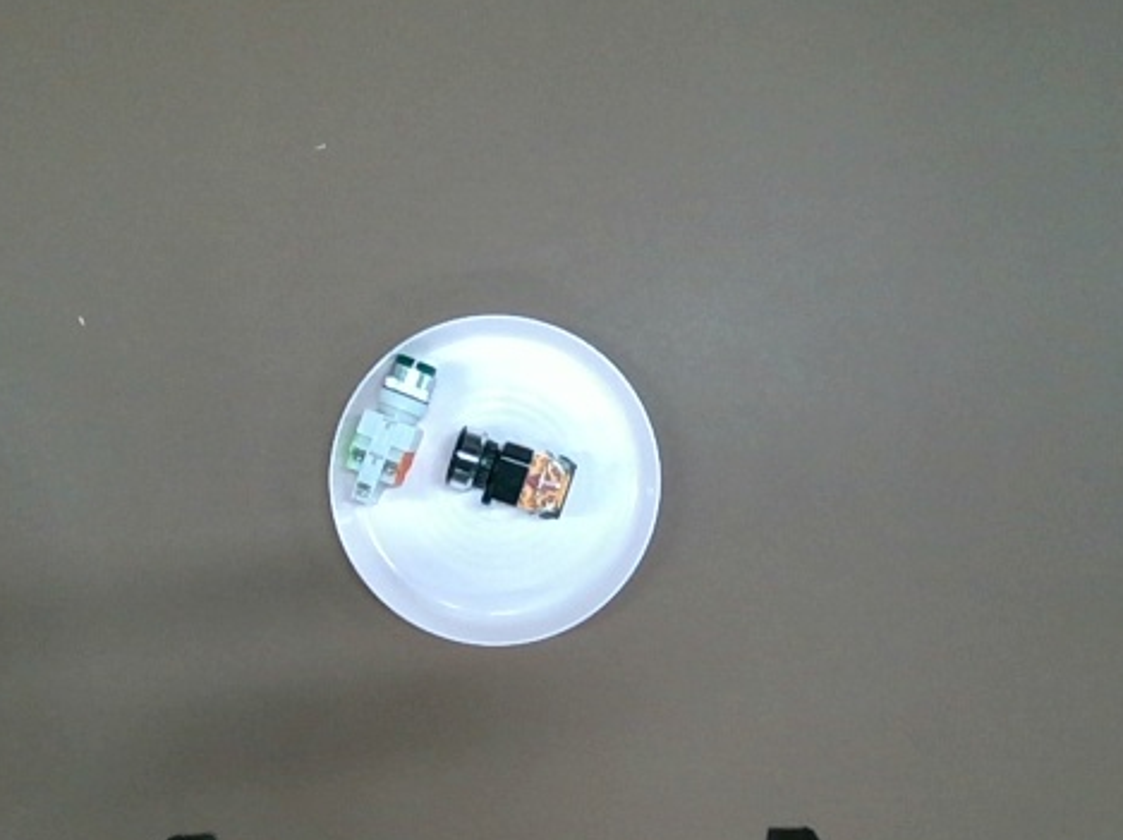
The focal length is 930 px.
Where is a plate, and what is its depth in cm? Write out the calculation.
Position in the image: (477, 573)
Edge pixels: (329, 481), (659, 481)
Size in the image = 659 − 329 = 330 px
True size ≈ 18.4 cm
Depth = focal length × true size / size in the image = 930 × 18.4 / 330 = 51.9 cm
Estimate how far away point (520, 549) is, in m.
0.534
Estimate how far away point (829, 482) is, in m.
0.538
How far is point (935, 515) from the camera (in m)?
0.541
